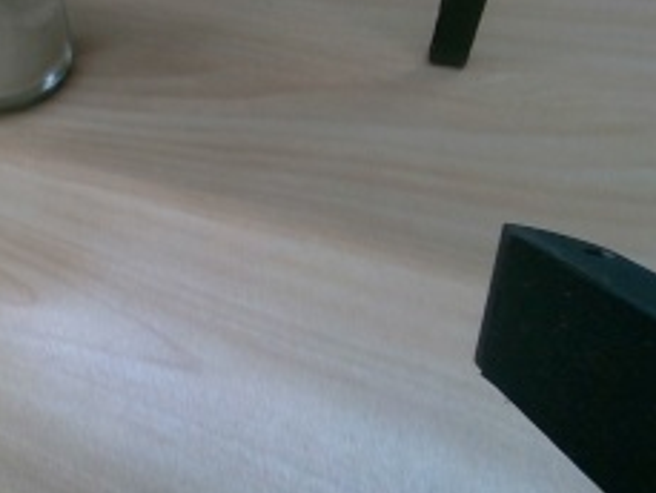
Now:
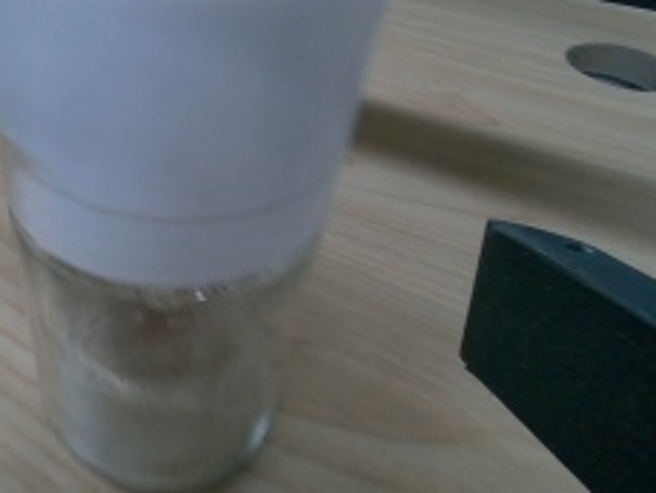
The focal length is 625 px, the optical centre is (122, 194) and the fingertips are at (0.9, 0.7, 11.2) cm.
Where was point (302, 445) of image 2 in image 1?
[96, 87]
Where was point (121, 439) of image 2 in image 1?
out of view
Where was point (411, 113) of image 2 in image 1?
out of view
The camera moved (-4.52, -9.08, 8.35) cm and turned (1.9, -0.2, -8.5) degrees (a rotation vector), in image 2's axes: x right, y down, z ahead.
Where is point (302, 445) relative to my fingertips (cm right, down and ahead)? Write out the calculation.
Match in image 1: (96, 87)
Lens distortion: small
With the camera's turn undone = (96, 87) rotated by (-1.9, 0.2, 8.5) degrees = (113, 106)
Shift in y = 106 - 445 = -339 px
Pixels from centre = 106 - 194 = -88 px
Depth = (focal length * move down - pixels from centre * move ahead) / shift = (625 * (-9.08) - (-88) * 8.35) / (-339) = (-5675 - (-734.8)) / (-339) = -4940.2 / (-339) = 14.6 cm
Right of the camera = (x - centre x) * depth / focal length = (302 - 122) * 14.6 / 625 = 4.2 cm
Down from the camera = (y - centre y) * depth / focal length = (445 - 194) * 14.6 / 625 = 5.9 cm
Offset = (right, down, depth) - fingertips = (4.2, 5.9, 14.6) - (0.9, 0.7, 11.2) = (3.3, 5.2, 3.4) cm
Between the fingers? no
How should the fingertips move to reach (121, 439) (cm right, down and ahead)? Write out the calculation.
Match in image 1: out of view, so can't triangulate
Estimated depth: about 13.1 cm
Right of the camera = (x - centre x) * depth / focal length = (121 - 122) * 13.1 / 625 = 0.0 cm
Down from the camera = (y - centre y) * depth / focal length = (439 - 194) * 13.1 / 625 = 5.1 cm
Offset = (right, down, depth) - fingertips = (0.0, 5.1, 13.1) - (0.9, 0.7, 11.2) = (-0.9, 4.4, 1.9) cm
Between the fingers? no
